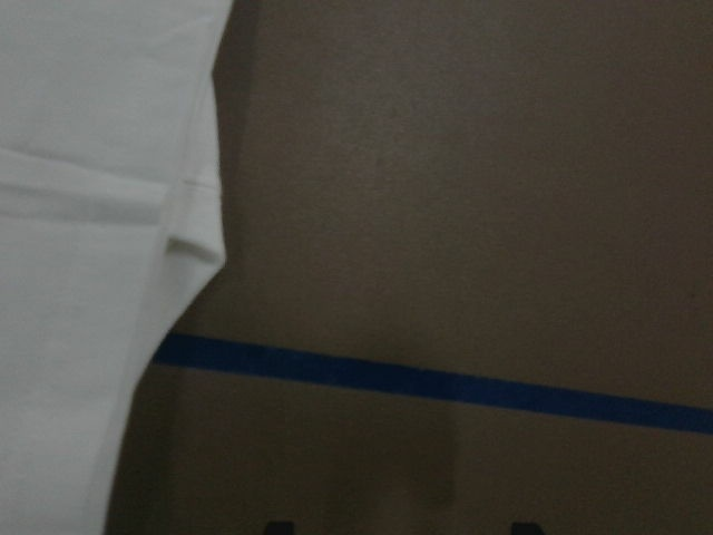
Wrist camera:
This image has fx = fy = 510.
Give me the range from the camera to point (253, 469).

~0.161 metres.

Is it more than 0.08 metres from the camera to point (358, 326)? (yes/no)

Yes.

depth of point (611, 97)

~0.231 metres.

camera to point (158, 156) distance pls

~0.168 metres.

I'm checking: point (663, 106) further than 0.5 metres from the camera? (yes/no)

No.

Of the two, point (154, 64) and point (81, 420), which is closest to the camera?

Point (81, 420).

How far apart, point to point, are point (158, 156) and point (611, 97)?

~0.193 metres.

